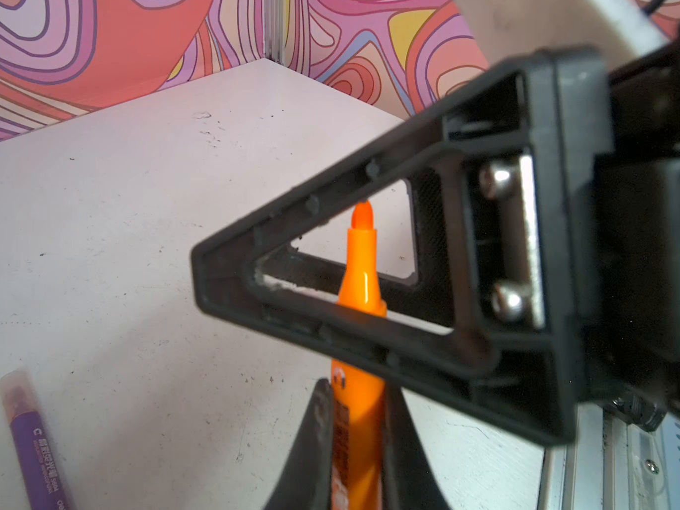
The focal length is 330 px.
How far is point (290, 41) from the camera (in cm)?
82.2
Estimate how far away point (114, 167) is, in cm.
44.6
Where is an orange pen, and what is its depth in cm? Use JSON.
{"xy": [357, 387], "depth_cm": 8.2}
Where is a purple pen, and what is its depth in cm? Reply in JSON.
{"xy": [33, 445], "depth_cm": 22.3}
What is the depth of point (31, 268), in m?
0.325
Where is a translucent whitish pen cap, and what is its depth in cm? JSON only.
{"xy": [16, 391], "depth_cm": 24.3}
